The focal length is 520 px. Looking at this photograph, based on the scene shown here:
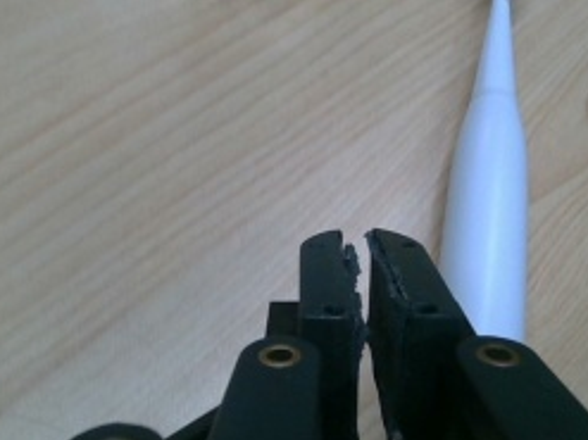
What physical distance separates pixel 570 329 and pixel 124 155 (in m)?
0.157

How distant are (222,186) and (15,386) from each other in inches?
3.40

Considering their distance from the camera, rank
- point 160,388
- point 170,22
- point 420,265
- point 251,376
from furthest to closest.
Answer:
1. point 170,22
2. point 160,388
3. point 420,265
4. point 251,376

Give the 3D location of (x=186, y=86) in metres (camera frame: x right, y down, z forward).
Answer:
(-0.040, -0.050, 0.197)

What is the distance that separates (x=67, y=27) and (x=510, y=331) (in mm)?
197

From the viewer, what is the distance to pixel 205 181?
0.178 m

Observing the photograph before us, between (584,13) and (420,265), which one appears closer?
(420,265)

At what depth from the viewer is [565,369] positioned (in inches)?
5.93

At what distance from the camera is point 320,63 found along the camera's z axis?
0.204 metres

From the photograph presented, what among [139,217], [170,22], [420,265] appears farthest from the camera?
[170,22]

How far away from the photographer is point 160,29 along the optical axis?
21.0 centimetres

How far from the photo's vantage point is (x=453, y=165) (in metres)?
0.177

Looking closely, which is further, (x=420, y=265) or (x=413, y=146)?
(x=413, y=146)

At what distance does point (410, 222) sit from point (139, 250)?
89mm

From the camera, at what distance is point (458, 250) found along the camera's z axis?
156 mm

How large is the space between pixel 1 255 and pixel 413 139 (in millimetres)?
144

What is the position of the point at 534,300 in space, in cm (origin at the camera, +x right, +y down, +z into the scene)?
(7.6, 2.6, 16.1)

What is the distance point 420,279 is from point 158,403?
93 mm

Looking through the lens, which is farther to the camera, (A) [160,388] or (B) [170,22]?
(B) [170,22]

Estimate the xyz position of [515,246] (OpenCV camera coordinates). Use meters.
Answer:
(0.067, 0.008, 0.155)

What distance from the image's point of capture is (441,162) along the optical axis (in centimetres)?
18.4

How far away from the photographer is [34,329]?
153 mm

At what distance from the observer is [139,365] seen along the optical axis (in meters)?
0.148
